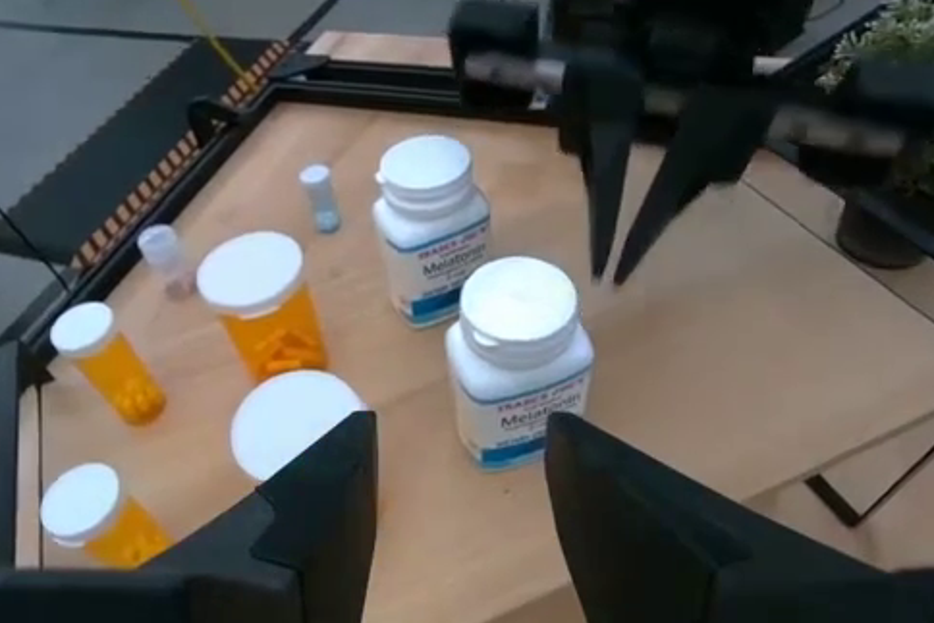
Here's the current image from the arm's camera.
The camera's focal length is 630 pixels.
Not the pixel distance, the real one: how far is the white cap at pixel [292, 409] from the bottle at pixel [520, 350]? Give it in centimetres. 7.8 cm
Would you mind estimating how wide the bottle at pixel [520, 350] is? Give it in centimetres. 5.0 cm
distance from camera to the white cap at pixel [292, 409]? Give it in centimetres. 21.1 cm
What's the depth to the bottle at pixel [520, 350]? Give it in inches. 8.0 in
